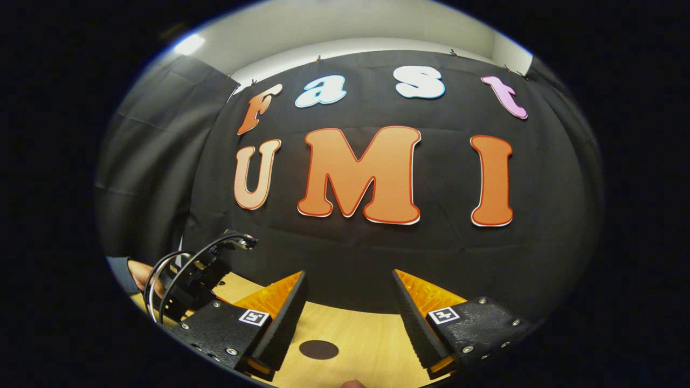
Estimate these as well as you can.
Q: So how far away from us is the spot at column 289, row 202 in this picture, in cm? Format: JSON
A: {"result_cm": 51.1}
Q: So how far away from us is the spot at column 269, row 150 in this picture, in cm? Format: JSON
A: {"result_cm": 56.7}
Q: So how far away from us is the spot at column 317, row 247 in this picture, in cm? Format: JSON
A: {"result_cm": 46.9}
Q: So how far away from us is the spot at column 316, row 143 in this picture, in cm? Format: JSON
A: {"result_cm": 49.9}
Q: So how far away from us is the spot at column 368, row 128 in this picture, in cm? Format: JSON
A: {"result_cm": 45.8}
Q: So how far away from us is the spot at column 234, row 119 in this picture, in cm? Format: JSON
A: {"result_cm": 71.3}
